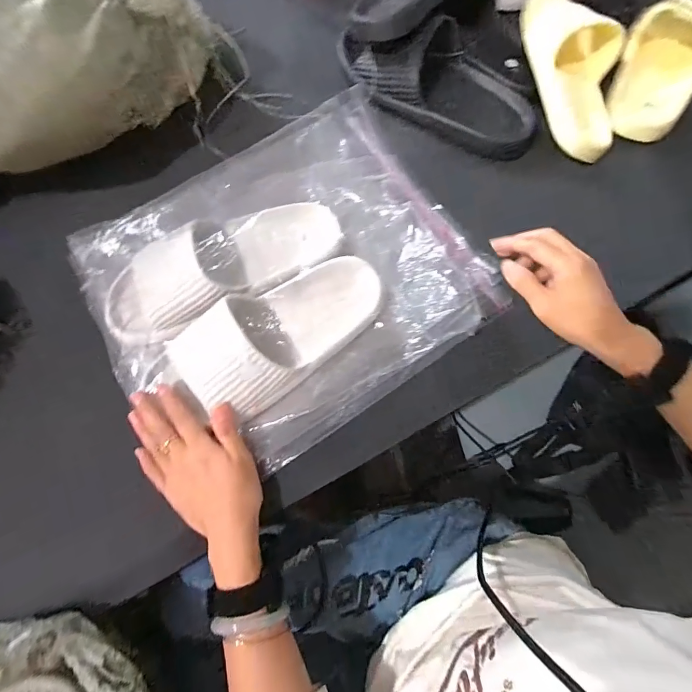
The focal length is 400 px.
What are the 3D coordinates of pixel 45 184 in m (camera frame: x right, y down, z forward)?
(-0.390, -0.209, 0.513)

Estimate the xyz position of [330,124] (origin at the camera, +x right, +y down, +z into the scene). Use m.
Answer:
(-0.019, -0.269, 0.481)

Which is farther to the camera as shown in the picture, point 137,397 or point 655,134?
point 655,134

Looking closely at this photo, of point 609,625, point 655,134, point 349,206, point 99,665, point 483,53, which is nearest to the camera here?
point 609,625

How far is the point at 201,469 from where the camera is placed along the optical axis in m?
0.345

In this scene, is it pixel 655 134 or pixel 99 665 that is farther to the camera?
pixel 655 134

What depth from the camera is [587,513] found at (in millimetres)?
618

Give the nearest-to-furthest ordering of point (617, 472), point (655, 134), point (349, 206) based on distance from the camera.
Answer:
point (349, 206)
point (655, 134)
point (617, 472)

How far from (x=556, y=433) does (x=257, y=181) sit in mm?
609

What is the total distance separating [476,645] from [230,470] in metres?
0.233

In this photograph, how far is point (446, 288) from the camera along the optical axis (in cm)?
40.9

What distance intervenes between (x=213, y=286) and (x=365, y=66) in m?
0.359

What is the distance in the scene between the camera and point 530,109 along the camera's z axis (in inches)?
19.55

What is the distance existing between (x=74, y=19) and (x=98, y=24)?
21 mm

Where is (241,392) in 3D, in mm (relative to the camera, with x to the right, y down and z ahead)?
(-97, 43, 369)

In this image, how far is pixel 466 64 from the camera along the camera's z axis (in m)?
0.515

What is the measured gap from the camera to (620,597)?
56.2 centimetres

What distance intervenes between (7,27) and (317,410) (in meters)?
0.425

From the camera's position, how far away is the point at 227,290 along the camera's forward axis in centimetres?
39.4

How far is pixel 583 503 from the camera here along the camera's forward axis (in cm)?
62.3

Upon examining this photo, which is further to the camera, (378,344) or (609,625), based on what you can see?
(378,344)

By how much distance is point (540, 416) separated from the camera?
2.241ft

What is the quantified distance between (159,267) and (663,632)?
1.523ft
